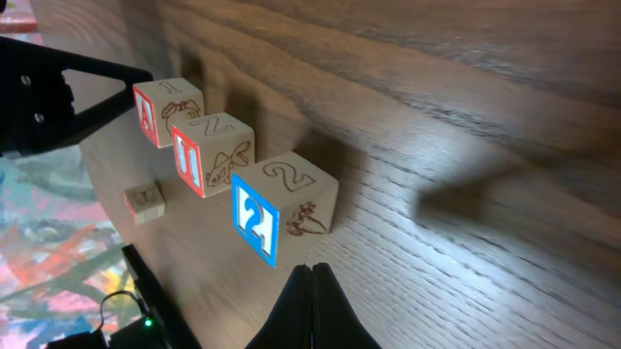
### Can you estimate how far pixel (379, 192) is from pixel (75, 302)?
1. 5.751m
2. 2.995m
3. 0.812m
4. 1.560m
4

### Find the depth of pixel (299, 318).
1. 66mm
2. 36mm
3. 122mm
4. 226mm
1

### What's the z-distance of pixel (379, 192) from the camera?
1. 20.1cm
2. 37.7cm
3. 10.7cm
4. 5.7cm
3

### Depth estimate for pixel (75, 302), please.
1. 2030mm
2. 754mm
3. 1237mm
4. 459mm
3

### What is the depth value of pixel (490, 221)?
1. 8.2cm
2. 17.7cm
1

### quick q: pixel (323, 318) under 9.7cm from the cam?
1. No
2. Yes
2

